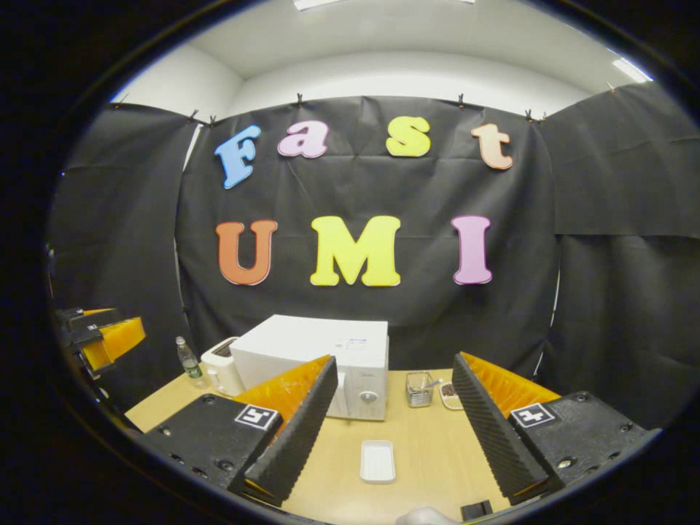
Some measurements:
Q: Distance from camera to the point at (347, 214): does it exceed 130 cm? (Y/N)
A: N
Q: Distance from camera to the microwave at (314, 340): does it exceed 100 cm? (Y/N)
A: N
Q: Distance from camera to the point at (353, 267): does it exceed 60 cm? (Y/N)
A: Y
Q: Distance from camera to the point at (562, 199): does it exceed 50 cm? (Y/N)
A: Y
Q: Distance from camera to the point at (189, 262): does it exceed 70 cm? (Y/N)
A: Y
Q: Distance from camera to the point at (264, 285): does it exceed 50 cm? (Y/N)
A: Y
